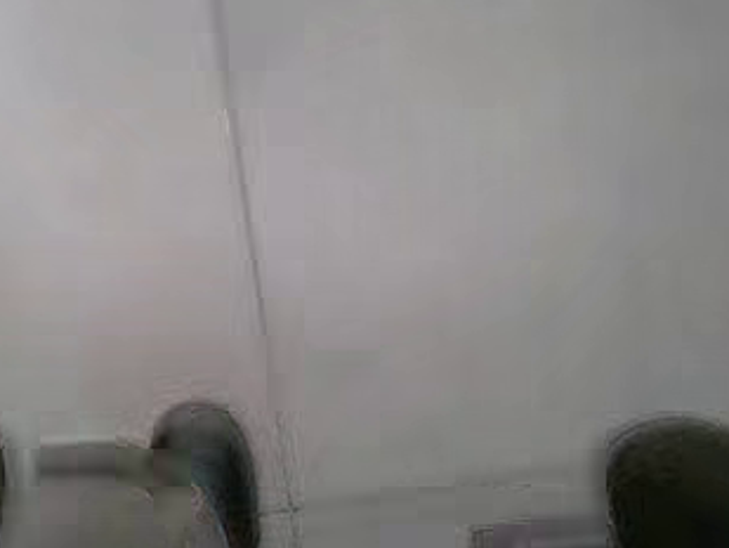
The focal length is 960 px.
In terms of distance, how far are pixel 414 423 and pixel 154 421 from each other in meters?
0.172

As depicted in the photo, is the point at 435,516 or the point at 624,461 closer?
the point at 624,461

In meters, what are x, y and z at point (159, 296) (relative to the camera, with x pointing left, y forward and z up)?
(0.135, 0.615, -0.014)

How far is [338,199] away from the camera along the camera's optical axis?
0.626m

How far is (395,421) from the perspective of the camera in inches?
24.71

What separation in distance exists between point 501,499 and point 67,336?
307mm

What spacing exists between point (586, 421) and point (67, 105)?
15.64 inches

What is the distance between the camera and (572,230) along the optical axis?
0.639 metres

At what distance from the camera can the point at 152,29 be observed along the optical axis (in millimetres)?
616

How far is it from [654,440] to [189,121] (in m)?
0.548

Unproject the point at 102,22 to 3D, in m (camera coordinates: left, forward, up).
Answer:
(0.170, 0.613, 0.163)

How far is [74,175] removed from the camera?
61.0 cm

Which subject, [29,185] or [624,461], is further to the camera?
[29,185]

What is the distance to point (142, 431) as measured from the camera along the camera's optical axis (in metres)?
0.613

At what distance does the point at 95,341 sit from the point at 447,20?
12.08 inches

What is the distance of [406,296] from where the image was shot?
2.065ft

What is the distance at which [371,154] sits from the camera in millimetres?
628

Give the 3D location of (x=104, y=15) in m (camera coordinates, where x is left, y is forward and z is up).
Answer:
(0.169, 0.613, 0.167)

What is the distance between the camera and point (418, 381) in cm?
62.9

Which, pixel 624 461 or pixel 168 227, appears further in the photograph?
pixel 168 227

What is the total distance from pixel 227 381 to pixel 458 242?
175mm
